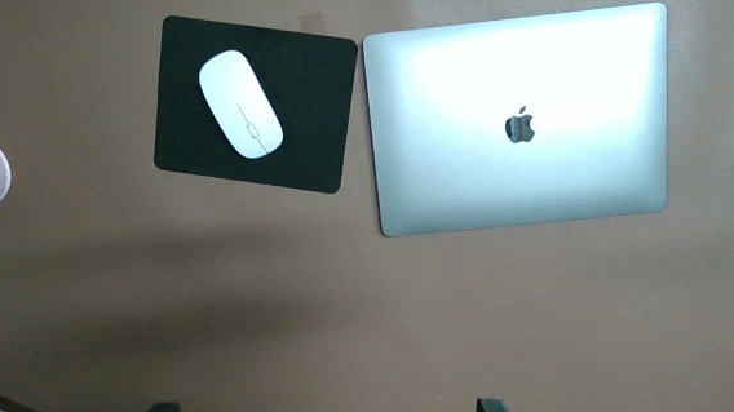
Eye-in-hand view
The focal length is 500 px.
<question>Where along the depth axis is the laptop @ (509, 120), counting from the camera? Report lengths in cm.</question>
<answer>It's roughly 52 centimeters from the lens.</answer>
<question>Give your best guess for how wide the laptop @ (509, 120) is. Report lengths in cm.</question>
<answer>21 centimeters, roughly.</answer>
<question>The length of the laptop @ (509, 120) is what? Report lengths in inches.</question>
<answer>close to 12 inches</answer>
